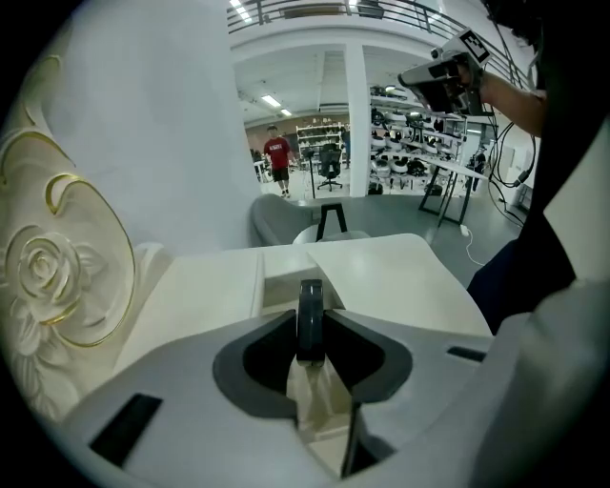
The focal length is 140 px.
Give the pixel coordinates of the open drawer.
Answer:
[284,286]

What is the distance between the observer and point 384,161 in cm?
211.6

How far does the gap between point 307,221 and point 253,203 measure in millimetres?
323

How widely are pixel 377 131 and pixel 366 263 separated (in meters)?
2.673

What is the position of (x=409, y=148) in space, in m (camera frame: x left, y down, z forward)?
(-1.764, -1.637, 1.939)

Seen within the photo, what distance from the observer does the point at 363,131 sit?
5.602 feet

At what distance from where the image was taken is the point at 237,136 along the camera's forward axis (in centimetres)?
36.9

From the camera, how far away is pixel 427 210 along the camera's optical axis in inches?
71.23

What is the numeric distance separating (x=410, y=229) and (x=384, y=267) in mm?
1834

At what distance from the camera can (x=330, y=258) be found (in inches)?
9.86

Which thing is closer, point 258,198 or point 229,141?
point 229,141

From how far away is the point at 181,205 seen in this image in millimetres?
198

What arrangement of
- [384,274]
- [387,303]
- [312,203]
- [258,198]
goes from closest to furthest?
[387,303]
[384,274]
[258,198]
[312,203]

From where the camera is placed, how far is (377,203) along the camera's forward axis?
7.089 ft

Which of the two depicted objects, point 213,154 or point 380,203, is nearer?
point 213,154

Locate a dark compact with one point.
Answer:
(310, 303)

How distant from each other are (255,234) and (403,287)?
0.450 m

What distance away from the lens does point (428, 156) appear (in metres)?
1.921

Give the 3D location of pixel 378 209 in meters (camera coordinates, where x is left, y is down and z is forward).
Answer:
(-1.074, -0.497, 2.033)
